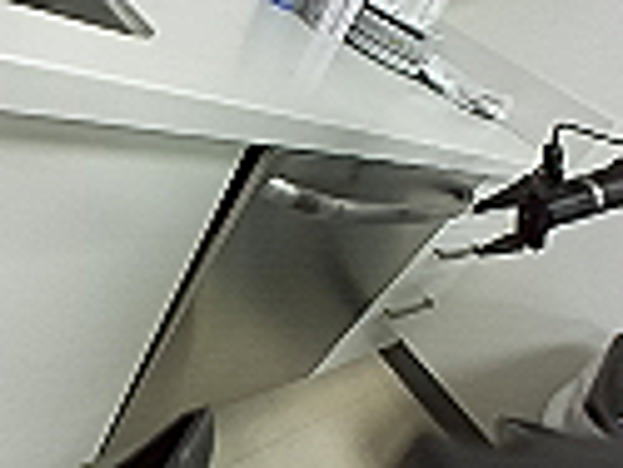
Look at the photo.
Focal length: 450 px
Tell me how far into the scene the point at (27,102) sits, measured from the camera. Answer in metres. 0.286 metres
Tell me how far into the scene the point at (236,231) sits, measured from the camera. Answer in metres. 0.567 metres
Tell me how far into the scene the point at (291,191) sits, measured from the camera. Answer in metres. 0.549 metres
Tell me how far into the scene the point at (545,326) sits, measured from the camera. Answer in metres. 1.380 metres
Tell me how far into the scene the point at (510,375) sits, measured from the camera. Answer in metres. 1.449 metres
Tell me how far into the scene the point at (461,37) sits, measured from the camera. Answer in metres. 1.457 metres
